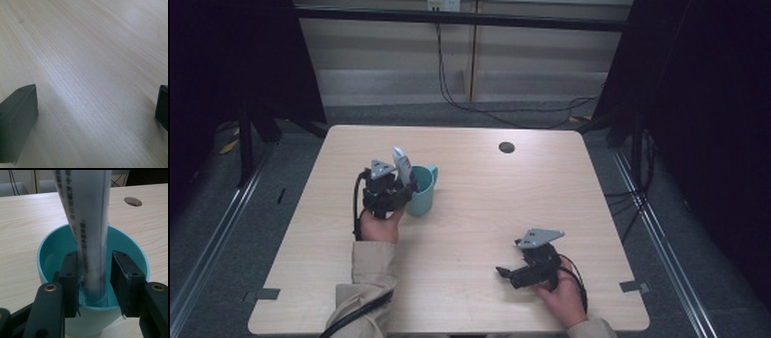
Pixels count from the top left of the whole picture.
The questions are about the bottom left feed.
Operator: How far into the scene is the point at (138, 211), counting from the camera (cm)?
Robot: Approximately 37.1 cm.
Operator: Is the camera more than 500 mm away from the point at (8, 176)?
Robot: yes
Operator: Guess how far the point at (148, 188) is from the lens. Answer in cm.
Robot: About 47.5 cm.
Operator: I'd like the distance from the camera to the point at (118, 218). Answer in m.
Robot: The depth is 0.338 m.
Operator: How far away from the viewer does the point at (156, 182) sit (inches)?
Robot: 45.4 in.
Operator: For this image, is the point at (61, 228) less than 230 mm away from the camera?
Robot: yes
